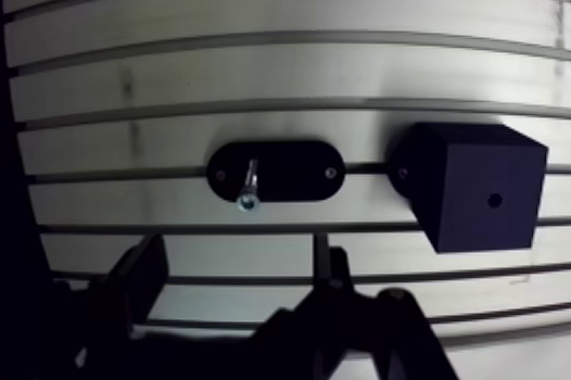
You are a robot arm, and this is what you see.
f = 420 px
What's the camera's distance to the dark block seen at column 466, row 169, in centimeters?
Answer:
24.5
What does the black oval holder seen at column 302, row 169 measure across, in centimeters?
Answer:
4.4
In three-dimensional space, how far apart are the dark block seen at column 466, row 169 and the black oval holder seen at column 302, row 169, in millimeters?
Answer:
118
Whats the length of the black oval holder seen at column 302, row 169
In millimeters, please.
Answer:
104
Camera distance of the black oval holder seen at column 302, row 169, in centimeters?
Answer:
30.4
